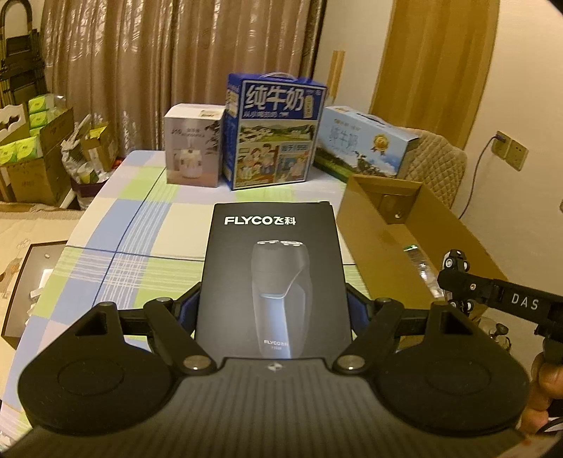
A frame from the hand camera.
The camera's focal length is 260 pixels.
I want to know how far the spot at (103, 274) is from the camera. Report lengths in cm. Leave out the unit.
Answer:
38.2
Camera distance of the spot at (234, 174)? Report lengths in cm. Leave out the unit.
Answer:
62.0
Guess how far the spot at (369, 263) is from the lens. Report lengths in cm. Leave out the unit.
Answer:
44.7
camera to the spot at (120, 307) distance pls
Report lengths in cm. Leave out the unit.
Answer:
34.3
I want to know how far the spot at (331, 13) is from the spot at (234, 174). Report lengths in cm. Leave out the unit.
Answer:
114.1
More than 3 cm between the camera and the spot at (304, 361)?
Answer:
Yes.
